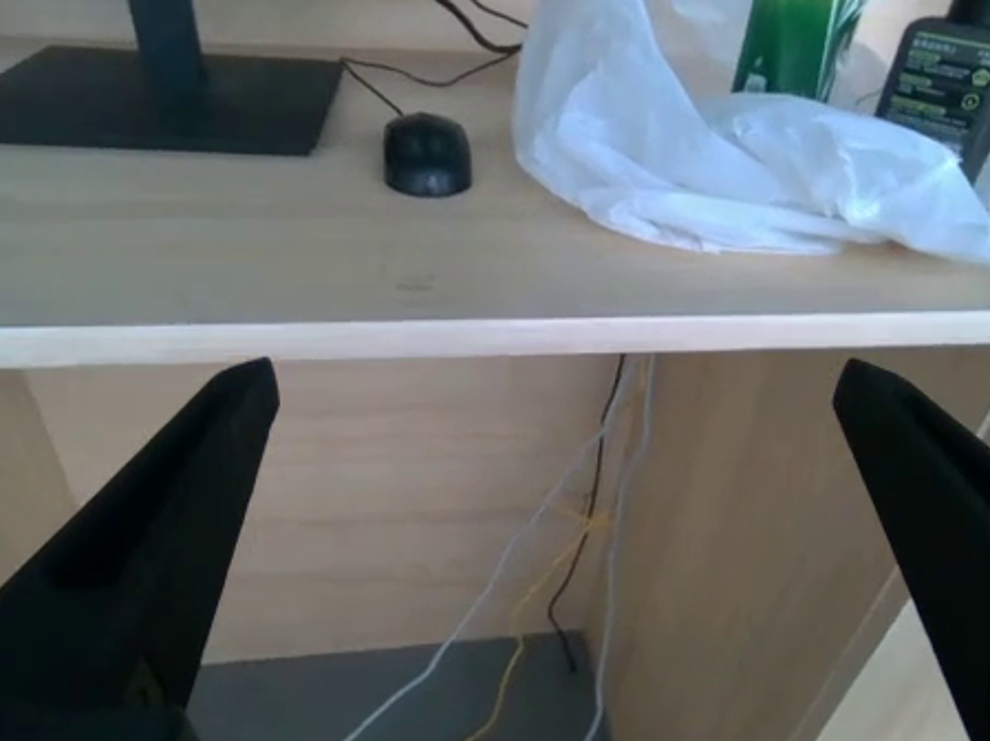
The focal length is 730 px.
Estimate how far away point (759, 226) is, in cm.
35.6
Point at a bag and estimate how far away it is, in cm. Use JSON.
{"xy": [726, 173], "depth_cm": 34.9}
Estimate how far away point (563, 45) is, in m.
0.43
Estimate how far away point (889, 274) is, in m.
0.36
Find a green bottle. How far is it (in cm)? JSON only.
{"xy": [781, 51], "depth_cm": 41.1}
